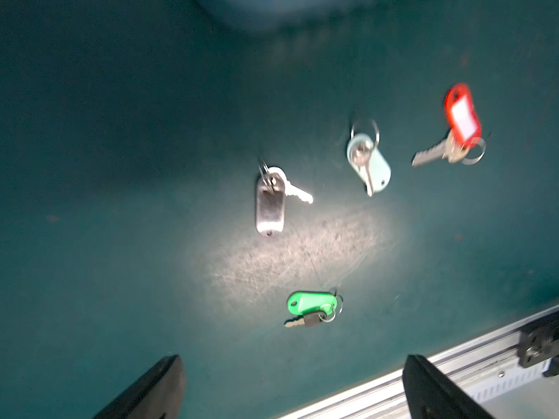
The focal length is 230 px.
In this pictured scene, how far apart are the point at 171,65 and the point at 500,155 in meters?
0.28

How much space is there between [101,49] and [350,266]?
0.754 ft

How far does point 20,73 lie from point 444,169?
0.991ft

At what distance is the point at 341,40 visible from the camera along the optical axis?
16.4cm

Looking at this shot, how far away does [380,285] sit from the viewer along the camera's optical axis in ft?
0.75

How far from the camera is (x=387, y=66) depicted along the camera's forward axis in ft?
0.57

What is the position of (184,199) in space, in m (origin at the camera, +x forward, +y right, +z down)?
(0.177, -0.069, -0.006)

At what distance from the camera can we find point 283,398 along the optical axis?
252 mm

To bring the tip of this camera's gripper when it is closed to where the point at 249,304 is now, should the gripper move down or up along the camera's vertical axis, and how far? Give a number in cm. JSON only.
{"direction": "down", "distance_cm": 2.6}

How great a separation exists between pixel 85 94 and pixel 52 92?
0.054 ft

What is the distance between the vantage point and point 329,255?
210mm

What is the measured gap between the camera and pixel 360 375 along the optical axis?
26.2cm

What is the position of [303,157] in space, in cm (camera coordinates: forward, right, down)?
(18.3, 1.9, -3.7)

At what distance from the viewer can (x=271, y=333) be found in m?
0.22

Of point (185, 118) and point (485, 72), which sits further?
point (485, 72)

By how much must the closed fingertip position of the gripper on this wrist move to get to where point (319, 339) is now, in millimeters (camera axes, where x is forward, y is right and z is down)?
(144, 36, 71)

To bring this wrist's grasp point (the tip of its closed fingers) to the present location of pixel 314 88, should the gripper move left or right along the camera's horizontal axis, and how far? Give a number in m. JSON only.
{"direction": "right", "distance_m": 0.019}

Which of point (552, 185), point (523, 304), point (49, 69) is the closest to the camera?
point (49, 69)

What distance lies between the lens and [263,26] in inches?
6.07

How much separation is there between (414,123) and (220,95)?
0.496 feet

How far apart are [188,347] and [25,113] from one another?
193 mm

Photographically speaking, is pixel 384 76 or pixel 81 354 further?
pixel 81 354

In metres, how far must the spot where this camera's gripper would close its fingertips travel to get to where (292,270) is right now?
0.12

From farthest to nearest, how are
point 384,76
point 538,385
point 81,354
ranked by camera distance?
point 538,385 > point 81,354 > point 384,76

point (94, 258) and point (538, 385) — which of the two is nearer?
point (94, 258)

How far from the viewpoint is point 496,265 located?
250 mm

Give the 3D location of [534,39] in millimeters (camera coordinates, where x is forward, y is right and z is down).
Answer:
(185, 207, -129)
